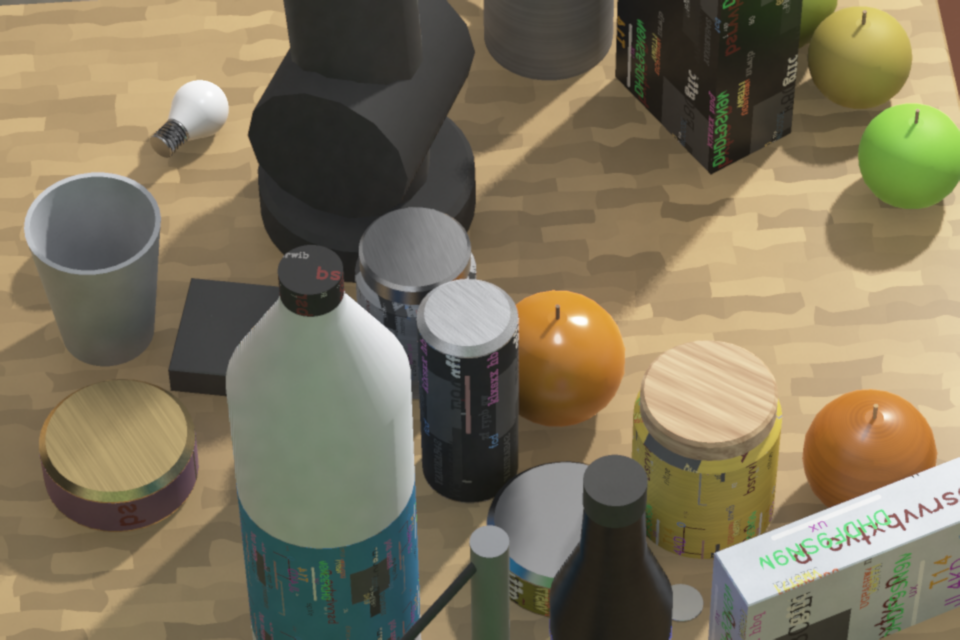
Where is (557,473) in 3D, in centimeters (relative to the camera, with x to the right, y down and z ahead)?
(4.2, 8.2, 183.5)

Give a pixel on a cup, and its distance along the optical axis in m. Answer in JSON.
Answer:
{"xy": [98, 263], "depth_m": 1.943}

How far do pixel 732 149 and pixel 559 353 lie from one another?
22.9 centimetres

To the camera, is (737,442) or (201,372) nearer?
(737,442)

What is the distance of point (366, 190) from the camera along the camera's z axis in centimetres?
191.2

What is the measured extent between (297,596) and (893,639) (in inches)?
13.04

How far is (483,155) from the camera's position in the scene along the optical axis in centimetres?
203.2

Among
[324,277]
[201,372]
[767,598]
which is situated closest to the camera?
[324,277]

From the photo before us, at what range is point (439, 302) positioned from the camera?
70.22 inches

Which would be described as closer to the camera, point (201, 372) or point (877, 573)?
point (877, 573)

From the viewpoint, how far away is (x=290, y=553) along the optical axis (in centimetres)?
166.5

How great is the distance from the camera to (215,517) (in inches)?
73.32

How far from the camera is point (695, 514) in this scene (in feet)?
5.919

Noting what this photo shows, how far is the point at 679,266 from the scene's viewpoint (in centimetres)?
197.5

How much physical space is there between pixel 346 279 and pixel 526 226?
11.4 cm

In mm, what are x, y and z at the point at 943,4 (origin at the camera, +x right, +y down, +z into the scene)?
(447, -305, 3298)

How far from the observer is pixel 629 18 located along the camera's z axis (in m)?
2.019

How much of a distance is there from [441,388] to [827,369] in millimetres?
254

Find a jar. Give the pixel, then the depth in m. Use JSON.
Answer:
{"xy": [707, 447], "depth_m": 1.764}
